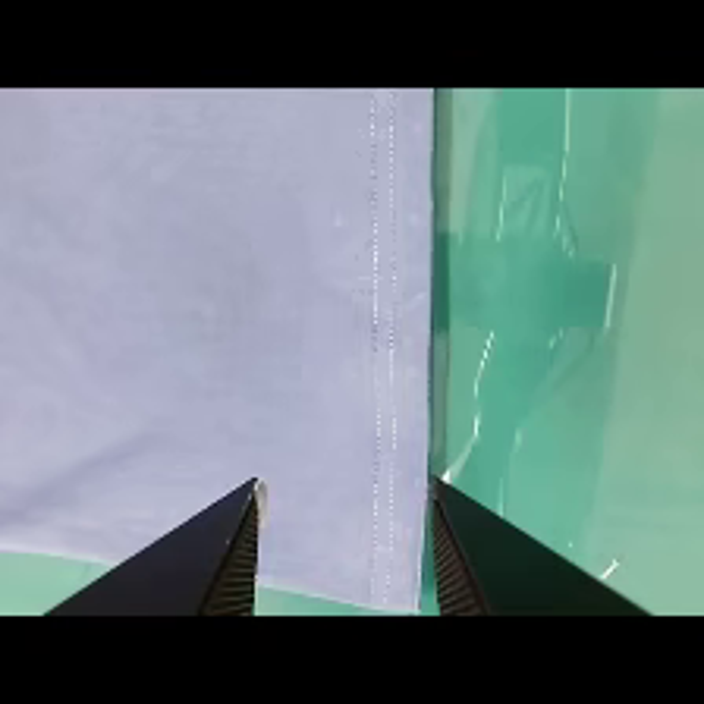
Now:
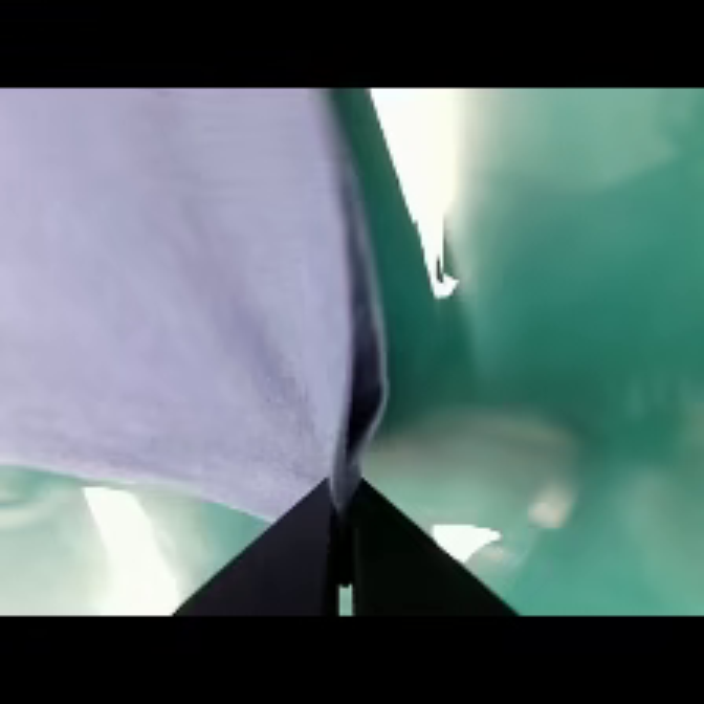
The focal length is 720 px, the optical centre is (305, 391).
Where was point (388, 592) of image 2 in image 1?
on the gripper
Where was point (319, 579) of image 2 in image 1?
on the gripper
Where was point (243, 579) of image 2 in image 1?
on the gripper
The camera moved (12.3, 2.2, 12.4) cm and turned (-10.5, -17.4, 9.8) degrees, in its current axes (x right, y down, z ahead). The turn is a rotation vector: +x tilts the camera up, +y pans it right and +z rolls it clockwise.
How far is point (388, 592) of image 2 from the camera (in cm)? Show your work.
Match in image 1: it moves with the camera, so can't triangulate
Estimated depth: about 11.3 cm
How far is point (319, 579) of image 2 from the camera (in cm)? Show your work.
Match in image 1: it moves with the camera, so can't triangulate
Estimated depth: about 11.3 cm
